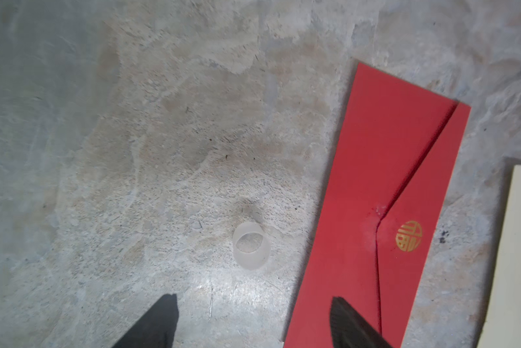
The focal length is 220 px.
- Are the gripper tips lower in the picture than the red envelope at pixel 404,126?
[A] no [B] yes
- B
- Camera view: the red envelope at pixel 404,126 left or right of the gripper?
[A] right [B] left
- A
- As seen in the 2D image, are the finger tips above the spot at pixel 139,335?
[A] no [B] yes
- B
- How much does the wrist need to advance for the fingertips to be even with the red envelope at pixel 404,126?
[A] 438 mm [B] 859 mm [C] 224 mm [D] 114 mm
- D
